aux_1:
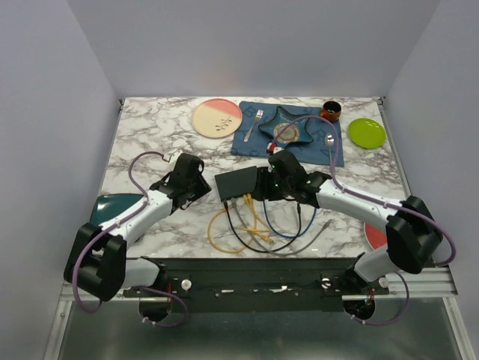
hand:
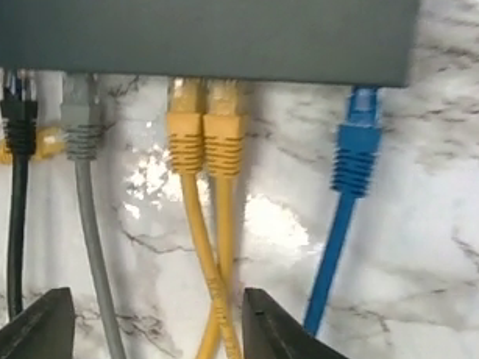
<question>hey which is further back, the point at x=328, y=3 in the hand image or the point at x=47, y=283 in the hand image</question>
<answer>The point at x=47, y=283 in the hand image</answer>
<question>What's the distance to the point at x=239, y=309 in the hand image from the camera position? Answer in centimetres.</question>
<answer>23.7 centimetres</answer>
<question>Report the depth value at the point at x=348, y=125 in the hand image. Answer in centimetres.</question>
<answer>19.5 centimetres</answer>
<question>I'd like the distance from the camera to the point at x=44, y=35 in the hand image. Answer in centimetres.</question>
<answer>21.5 centimetres</answer>
